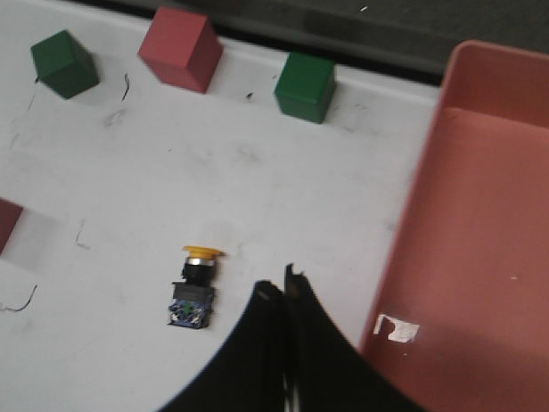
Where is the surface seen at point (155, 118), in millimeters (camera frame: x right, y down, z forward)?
(-140, -103, 514)

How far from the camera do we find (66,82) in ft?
1.685

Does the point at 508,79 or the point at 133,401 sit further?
the point at 133,401

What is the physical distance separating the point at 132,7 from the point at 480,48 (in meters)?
0.408

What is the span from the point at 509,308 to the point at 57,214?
0.477 meters

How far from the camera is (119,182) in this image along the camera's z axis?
19.76 inches

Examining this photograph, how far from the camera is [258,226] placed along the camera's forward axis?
464mm

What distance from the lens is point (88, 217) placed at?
0.498 meters

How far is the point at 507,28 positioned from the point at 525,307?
0.794ft

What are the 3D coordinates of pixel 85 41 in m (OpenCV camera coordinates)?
(-0.240, -0.209, 0.555)

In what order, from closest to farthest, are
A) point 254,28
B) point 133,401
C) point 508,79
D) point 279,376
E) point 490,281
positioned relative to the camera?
point 279,376 < point 508,79 < point 490,281 < point 133,401 < point 254,28

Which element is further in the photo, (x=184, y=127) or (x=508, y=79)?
(x=184, y=127)

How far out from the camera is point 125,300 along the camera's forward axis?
46.8cm

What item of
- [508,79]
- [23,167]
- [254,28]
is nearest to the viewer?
[508,79]

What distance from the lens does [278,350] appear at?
9.1cm

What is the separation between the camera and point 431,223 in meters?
0.427

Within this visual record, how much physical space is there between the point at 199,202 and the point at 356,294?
19.2 cm

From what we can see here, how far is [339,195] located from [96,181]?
277 millimetres

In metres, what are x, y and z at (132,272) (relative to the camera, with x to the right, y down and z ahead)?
(-0.152, 0.071, 0.474)

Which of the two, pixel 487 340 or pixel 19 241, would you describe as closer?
pixel 487 340

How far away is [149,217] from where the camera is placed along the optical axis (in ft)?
1.594

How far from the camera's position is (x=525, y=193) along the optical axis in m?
0.419

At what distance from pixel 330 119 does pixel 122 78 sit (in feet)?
0.853
